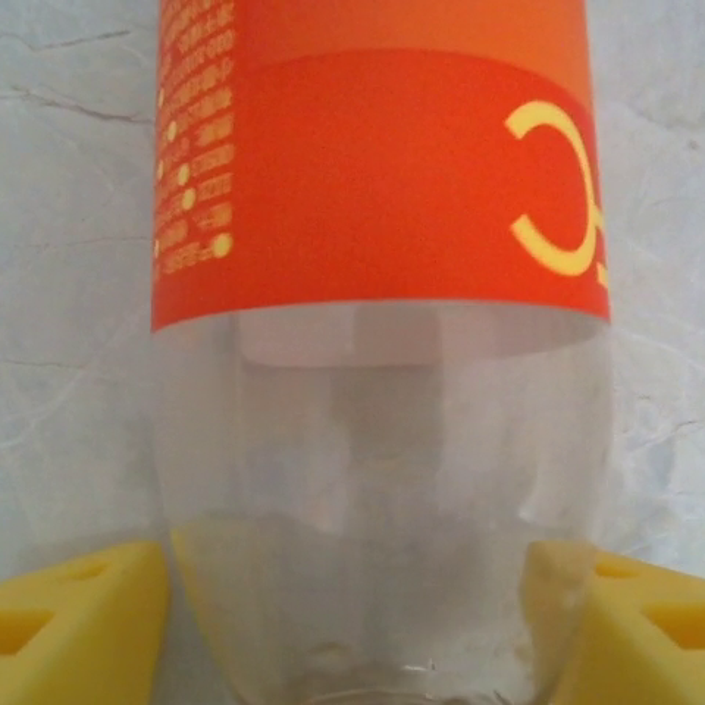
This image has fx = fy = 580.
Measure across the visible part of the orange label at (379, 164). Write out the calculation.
Real size ≈ 5.8 cm
Edges: (157, 164), (595, 164)
Size in pixels = 595 - 157 = 438 px
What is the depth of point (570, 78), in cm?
7.2
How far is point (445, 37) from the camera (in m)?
0.063
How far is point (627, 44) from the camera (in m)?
0.131
